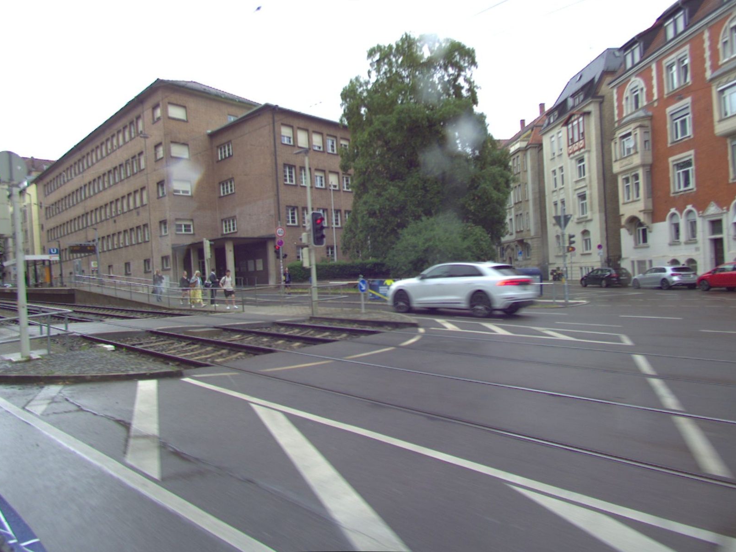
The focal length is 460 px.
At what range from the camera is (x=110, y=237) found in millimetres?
50741

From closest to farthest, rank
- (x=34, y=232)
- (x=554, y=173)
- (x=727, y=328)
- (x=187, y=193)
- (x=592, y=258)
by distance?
(x=727, y=328) < (x=187, y=193) < (x=592, y=258) < (x=554, y=173) < (x=34, y=232)

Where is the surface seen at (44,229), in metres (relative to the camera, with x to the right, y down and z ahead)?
(-49.48, -6.96, 68.86)

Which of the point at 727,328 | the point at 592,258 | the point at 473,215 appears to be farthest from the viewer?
the point at 592,258

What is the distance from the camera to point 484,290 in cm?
1333

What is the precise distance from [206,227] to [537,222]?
123 feet

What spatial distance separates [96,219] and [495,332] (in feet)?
183

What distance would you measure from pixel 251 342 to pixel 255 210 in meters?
29.6

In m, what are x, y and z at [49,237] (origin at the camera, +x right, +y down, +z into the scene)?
(-48.00, -5.71, 67.99)

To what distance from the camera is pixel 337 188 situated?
4264 cm

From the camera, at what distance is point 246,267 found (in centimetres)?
4009

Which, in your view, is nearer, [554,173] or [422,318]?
[422,318]

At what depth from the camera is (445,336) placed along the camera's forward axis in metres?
9.68

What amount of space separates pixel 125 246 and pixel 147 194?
743cm

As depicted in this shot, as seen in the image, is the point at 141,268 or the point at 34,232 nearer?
the point at 141,268

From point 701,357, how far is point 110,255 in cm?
5475

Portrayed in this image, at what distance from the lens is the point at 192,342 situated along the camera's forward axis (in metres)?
11.4

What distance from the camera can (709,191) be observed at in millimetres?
30228

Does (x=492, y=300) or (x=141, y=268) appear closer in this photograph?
(x=492, y=300)

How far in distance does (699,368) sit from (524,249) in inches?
2175

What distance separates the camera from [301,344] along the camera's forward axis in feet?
33.6

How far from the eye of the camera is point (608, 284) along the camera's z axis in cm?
3387

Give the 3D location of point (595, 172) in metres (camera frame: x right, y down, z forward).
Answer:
(20.79, -9.21, 42.64)
